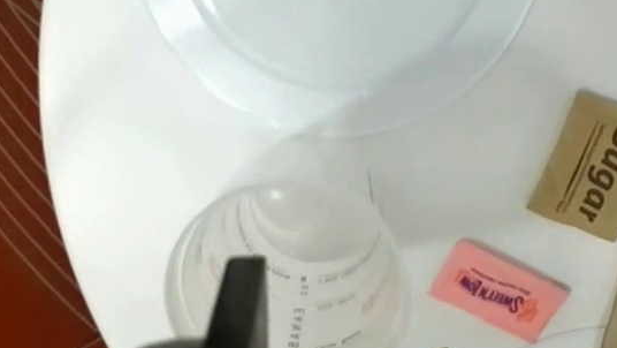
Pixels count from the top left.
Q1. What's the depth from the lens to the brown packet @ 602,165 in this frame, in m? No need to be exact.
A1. That's 0.40 m.

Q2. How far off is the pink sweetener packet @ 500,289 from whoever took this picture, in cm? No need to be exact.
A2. I'd say 42 cm.

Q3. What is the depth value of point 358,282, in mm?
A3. Somewhere near 429 mm.

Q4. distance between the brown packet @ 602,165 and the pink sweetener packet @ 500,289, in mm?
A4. Somewhere around 80 mm.

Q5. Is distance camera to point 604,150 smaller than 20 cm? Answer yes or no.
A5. no

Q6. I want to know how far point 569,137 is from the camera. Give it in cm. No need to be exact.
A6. It's about 40 cm away.

